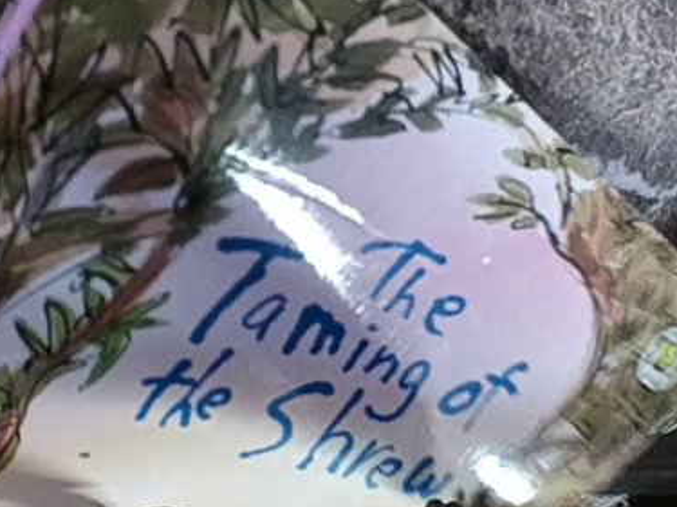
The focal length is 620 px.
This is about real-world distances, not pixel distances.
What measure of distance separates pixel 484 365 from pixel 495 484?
0.033 meters

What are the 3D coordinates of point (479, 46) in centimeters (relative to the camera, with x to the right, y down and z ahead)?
(1.9, -2.7, 7.7)

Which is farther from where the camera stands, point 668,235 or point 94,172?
point 668,235

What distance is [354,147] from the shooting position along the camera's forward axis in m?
0.070

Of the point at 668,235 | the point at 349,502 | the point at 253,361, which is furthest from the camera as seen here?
the point at 668,235

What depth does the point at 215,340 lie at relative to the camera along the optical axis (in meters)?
0.077

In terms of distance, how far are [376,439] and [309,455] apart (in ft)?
0.039

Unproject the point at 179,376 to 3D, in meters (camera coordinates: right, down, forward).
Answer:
(-0.020, 0.016, 0.078)

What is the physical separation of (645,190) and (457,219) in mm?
67

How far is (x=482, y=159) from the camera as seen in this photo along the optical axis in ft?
0.263

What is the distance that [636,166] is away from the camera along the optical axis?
0.117m

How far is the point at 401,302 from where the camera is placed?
87 mm

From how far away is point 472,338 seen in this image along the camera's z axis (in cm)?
9.7

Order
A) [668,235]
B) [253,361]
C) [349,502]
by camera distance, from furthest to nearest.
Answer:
[668,235] → [349,502] → [253,361]

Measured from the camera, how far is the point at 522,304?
9.9cm

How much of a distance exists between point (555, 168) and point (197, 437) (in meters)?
0.065

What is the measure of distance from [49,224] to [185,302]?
19 millimetres

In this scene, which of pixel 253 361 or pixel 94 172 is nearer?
pixel 94 172

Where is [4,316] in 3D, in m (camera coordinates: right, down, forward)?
(-0.037, 0.008, 0.063)

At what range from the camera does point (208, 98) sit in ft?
0.195

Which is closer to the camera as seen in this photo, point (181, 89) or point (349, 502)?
point (181, 89)

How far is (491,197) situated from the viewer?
8.4 cm

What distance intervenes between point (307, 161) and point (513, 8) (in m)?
0.036
